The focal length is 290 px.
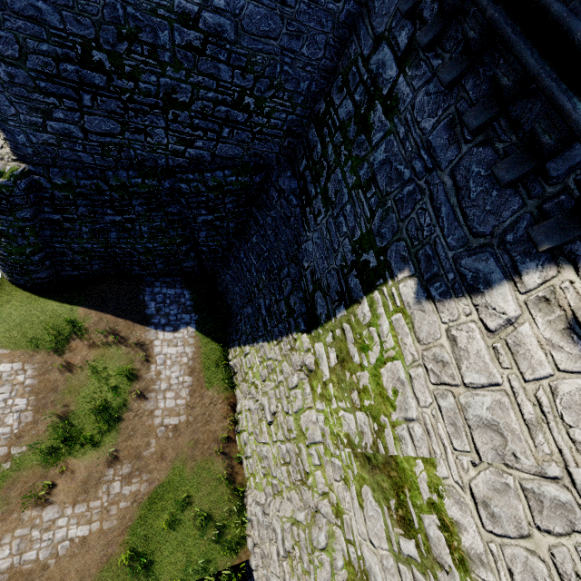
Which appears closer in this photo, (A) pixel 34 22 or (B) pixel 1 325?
(A) pixel 34 22

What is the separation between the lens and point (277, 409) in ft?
32.6

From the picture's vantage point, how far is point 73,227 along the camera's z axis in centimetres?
1046

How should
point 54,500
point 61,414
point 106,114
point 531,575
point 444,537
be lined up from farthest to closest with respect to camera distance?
point 61,414, point 54,500, point 106,114, point 444,537, point 531,575

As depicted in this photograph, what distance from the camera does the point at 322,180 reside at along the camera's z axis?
27.0 feet

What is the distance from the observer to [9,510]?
9.03 metres

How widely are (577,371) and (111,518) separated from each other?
42.7 feet

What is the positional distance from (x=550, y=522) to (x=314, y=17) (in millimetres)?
9888

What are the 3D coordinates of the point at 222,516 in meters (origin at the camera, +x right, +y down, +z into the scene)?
(-2.49, 8.31, 10.70)

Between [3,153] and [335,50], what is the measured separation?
382 inches

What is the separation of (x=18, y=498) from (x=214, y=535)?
6396 mm

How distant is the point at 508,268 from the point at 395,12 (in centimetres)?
556

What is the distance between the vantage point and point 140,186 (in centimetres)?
972

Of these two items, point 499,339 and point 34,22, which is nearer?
point 499,339

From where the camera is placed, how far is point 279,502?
379 inches

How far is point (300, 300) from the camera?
30.7 feet

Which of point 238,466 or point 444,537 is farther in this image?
point 238,466

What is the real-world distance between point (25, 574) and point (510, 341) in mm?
13971

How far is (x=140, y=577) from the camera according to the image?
30.6 ft

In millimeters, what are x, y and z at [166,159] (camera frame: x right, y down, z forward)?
(-3986, -4219, 9344)

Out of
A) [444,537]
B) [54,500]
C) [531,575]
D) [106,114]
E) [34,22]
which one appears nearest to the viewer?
[531,575]

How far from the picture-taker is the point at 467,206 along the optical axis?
4418 mm

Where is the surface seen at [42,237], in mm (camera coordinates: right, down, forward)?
(-8847, -1892, 10352)
